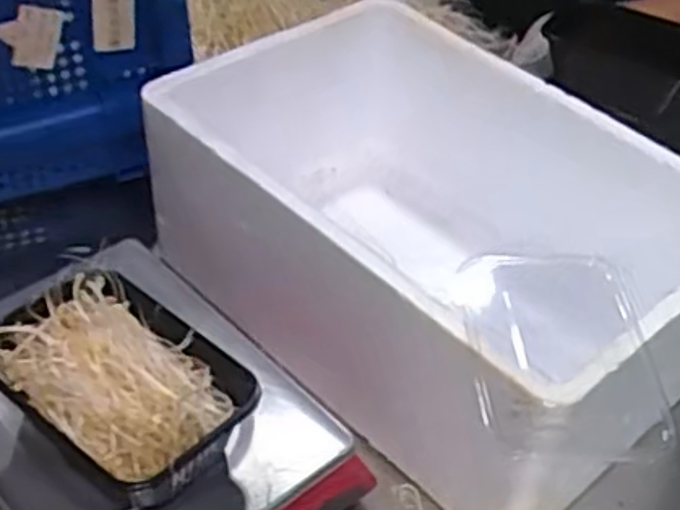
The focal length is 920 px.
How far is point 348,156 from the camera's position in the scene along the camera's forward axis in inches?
40.08

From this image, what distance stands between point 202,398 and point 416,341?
0.17 meters

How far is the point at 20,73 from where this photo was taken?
2.968ft

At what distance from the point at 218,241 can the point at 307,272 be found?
0.12 metres

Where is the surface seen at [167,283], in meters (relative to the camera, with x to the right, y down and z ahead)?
(-0.150, 0.025, 0.812)

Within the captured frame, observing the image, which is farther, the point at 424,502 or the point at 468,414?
the point at 424,502

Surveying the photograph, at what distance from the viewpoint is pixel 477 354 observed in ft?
2.05

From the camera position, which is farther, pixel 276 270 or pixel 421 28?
pixel 421 28

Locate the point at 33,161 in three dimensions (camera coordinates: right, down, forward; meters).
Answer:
(-0.315, -0.095, 0.971)

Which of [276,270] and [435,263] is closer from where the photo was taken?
[276,270]

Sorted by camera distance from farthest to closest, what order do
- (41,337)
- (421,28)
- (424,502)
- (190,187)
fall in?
(421,28) > (190,187) > (424,502) > (41,337)

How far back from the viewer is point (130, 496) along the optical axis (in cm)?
61.1

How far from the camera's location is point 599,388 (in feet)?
1.99

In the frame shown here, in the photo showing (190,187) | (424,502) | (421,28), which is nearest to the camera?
(424,502)

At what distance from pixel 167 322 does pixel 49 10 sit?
0.39 m

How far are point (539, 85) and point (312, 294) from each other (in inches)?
12.11

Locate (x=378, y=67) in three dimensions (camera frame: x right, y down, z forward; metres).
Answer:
(0.040, -0.189, 0.944)

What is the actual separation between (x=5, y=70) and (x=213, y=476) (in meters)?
0.47

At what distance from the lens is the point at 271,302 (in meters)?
0.85

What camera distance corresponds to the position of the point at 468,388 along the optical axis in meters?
0.66

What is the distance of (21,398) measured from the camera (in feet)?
2.06

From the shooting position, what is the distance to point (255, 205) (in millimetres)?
779

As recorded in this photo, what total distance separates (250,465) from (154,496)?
26.3 cm
